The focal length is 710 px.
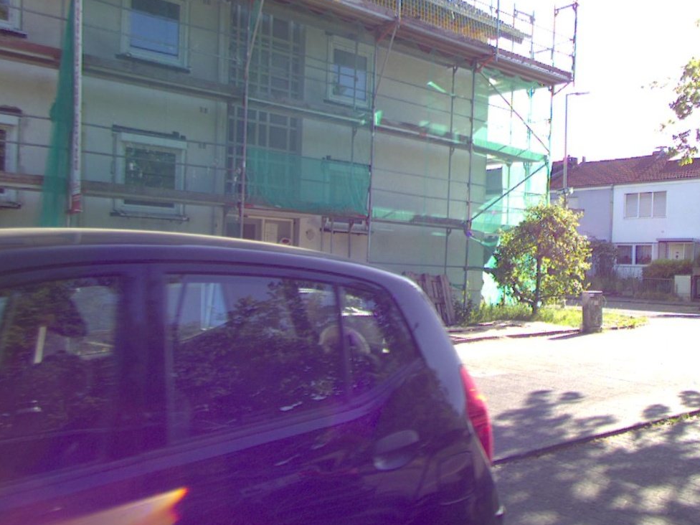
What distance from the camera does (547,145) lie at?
18.9 metres

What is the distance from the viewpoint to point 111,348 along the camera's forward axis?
9.16 ft

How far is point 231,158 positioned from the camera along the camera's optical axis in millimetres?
13701

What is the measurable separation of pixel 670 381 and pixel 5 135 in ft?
35.7

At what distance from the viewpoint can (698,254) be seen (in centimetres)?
3449

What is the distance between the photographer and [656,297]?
99.7 ft

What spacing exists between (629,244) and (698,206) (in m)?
4.88

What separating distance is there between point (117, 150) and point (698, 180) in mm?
33590

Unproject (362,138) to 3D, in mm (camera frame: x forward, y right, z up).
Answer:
(16536, 323, 2770)

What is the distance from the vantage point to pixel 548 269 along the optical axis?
1745 cm

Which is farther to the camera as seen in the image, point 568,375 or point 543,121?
point 543,121

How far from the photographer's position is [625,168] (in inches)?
1649

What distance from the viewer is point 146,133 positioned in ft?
44.1

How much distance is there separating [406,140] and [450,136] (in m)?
1.09

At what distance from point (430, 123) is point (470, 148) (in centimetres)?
143

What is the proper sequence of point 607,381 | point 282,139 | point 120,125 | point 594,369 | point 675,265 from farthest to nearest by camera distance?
point 675,265 → point 282,139 → point 120,125 → point 594,369 → point 607,381

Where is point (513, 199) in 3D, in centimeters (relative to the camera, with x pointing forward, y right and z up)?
(1822, 429, 160)

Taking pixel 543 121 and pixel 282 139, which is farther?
pixel 543 121

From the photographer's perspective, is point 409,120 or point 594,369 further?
point 409,120

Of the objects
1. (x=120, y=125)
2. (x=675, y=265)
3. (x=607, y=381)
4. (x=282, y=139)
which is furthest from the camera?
(x=675, y=265)

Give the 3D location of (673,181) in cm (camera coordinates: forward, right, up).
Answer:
(3746, 1772, 428)

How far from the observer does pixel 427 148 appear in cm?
1773

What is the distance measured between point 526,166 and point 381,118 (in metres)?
4.86
